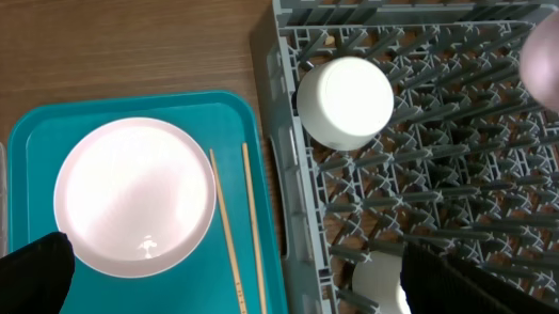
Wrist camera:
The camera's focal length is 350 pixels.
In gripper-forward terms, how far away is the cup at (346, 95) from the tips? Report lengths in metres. 0.308 m.
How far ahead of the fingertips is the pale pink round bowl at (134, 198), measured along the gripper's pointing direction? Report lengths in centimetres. 27.4 cm.
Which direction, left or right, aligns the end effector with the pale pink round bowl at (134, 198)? Left.
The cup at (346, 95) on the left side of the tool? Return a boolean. False
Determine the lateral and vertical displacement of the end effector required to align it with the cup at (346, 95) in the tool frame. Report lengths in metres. 0.123 m to the right, 0.070 m down.
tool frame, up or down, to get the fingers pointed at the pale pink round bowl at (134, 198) Down.
